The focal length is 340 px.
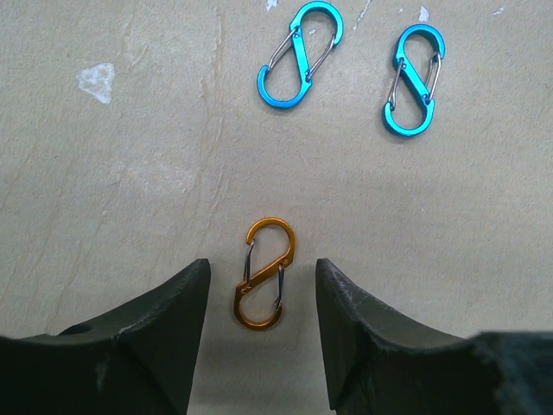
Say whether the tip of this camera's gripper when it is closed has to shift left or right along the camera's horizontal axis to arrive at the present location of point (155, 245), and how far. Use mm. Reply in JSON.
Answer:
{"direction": "left", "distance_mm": 48}

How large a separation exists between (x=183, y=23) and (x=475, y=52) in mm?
137

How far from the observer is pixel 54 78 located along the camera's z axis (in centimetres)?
14.5

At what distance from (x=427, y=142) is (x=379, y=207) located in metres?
0.038

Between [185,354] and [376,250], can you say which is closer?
[185,354]

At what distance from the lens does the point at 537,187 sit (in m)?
0.162

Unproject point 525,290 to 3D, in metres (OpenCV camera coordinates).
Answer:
(0.120, 0.040, 0.163)

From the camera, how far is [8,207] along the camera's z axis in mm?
145

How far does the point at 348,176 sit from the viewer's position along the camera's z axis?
0.155 meters

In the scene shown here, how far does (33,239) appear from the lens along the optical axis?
0.146m

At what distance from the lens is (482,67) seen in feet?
0.520

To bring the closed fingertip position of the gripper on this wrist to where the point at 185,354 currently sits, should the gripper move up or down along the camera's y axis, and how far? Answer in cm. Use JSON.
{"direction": "down", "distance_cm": 2.0}

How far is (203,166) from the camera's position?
15.1 centimetres

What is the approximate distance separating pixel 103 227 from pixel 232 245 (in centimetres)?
5.8

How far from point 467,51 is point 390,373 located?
16.4cm

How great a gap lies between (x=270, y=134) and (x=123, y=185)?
0.069 metres

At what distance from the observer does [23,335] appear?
0.485 ft

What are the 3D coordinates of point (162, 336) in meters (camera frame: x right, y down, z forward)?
(-0.029, 0.031, 0.083)

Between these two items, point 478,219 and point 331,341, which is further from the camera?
point 478,219

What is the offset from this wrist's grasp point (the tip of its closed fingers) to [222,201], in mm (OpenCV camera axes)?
(-18, -29, 4)

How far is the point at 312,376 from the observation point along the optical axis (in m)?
0.157

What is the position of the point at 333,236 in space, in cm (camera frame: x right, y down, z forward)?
(2.5, 1.2, 15.6)

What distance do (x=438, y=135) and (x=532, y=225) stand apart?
65 millimetres

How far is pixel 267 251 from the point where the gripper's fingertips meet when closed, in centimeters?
0.9
